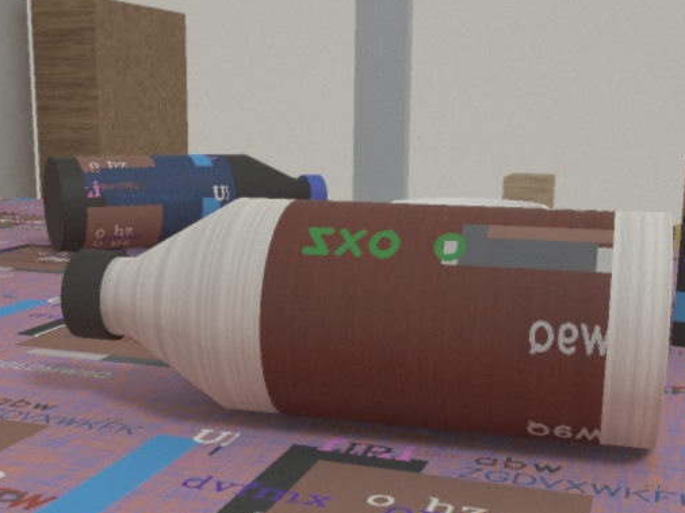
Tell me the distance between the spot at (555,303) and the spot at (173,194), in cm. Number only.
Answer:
43.2
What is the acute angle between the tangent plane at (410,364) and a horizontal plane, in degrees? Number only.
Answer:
78
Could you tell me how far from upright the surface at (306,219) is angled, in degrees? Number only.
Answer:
62
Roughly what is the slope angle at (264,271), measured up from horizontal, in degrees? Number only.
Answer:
62
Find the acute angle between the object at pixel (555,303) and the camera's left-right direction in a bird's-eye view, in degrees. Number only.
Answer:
15
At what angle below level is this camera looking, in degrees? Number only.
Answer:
9
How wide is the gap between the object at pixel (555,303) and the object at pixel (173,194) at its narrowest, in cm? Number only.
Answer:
29.3
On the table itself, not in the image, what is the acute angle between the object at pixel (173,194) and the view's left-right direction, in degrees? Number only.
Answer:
28
